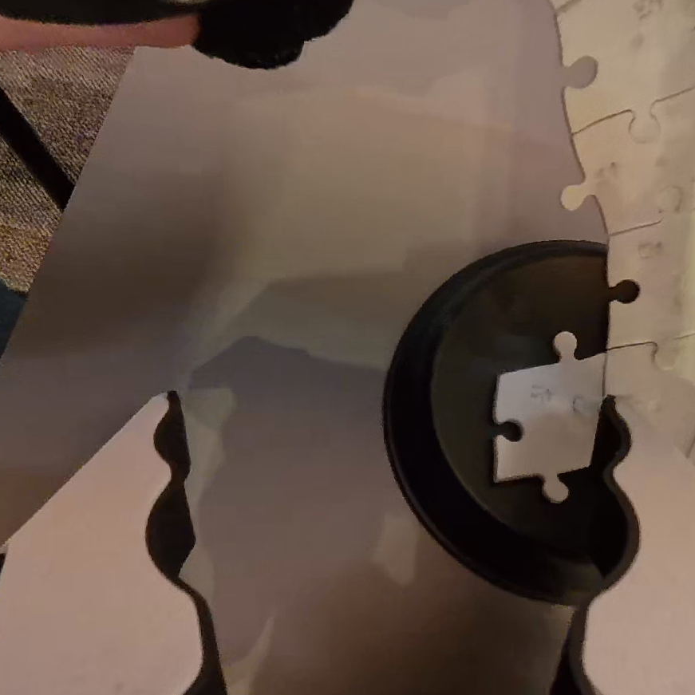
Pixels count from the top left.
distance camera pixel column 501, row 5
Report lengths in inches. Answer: 8.1 inches.
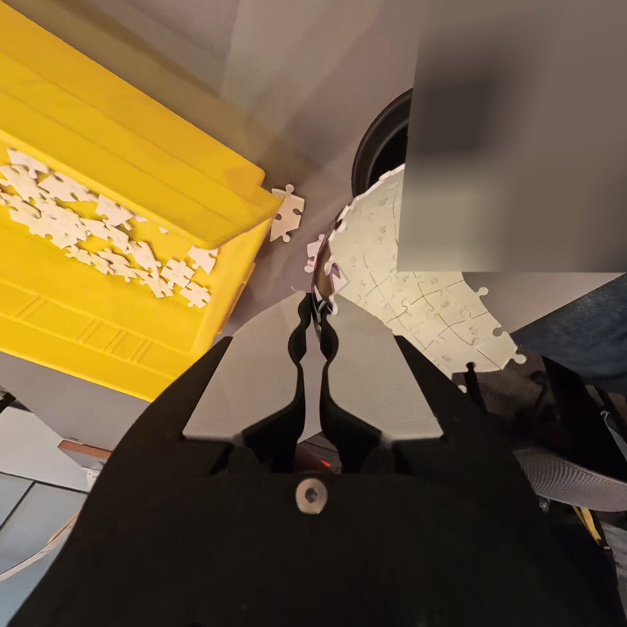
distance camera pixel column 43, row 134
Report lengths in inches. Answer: 3.6 inches.
